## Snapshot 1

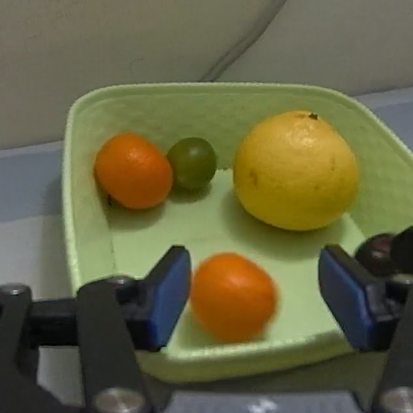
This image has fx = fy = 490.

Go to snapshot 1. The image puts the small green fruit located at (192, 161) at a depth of 267 mm.
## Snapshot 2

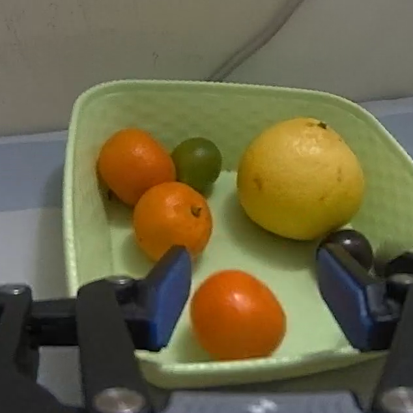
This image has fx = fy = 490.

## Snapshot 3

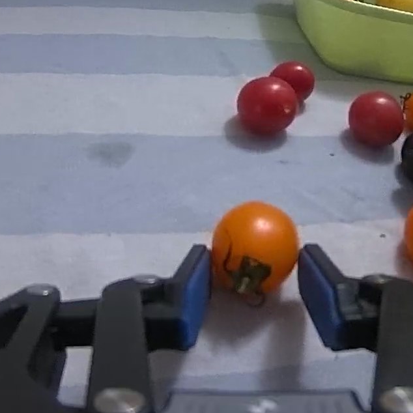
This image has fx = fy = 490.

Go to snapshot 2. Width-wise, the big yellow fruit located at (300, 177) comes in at 63 mm.
